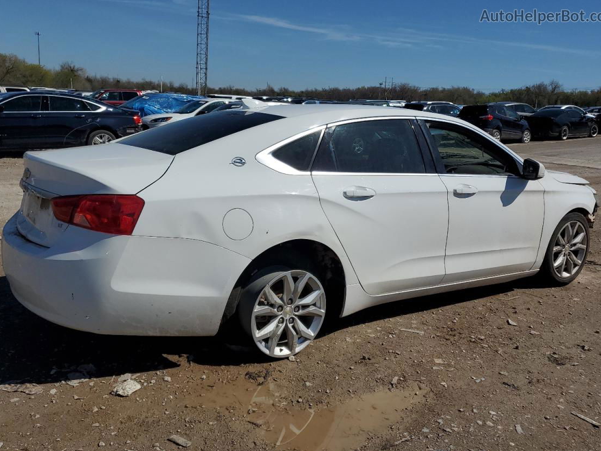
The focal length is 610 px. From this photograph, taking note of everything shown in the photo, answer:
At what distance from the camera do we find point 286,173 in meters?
3.87

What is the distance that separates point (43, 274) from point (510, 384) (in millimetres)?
2881

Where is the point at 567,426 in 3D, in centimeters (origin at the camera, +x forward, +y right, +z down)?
(337, 148, 111)

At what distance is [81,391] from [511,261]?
3.48m

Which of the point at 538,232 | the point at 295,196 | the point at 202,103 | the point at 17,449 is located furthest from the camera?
the point at 202,103

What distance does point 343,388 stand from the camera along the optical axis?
147 inches

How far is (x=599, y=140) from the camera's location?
1099 inches

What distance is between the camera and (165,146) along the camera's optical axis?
4.03m

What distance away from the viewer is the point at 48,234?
11.6 ft

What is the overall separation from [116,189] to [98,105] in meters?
12.7

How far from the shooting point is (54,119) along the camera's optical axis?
14.7m

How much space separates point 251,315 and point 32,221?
4.75ft

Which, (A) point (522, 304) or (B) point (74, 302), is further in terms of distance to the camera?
(A) point (522, 304)

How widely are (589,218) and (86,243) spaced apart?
4644mm

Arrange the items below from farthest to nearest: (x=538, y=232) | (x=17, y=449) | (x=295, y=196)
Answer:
(x=538, y=232), (x=295, y=196), (x=17, y=449)

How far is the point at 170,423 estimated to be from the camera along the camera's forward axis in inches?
129

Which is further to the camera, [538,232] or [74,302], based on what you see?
[538,232]

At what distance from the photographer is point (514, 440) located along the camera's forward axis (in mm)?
3220

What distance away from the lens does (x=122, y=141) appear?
4.55 m

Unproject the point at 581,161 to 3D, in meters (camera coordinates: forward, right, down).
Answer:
(18.52, 8.51, -1.95)

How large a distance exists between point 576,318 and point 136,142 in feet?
12.3

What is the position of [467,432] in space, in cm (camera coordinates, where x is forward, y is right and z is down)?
(328, 90, 111)

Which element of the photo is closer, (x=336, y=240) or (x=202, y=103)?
(x=336, y=240)
